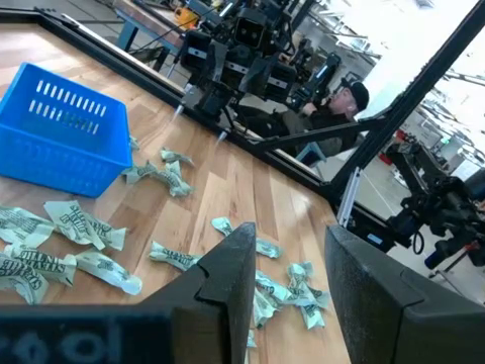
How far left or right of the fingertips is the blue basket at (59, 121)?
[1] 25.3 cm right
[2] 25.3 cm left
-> 2
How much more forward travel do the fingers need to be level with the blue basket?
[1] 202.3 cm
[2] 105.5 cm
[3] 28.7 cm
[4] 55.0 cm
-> 3
